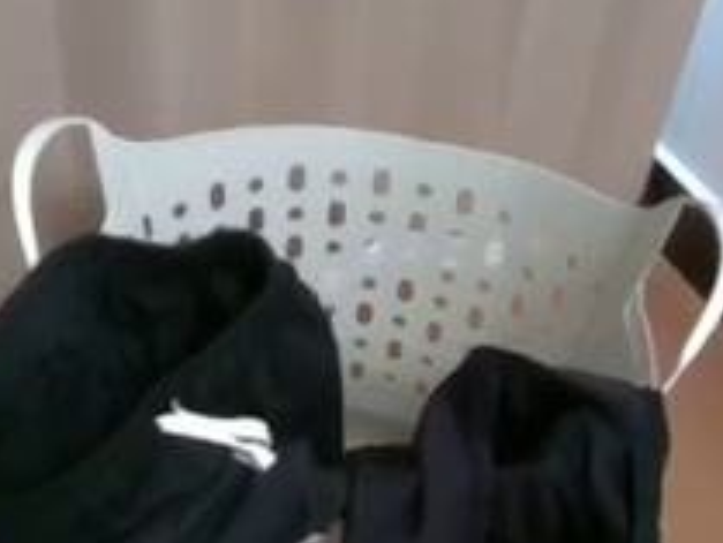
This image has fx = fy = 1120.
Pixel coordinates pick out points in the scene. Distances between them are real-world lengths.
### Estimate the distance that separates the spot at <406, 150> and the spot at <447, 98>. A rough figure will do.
29 centimetres

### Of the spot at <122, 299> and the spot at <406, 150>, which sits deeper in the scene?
The spot at <406, 150>

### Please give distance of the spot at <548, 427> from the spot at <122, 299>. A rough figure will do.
26 centimetres

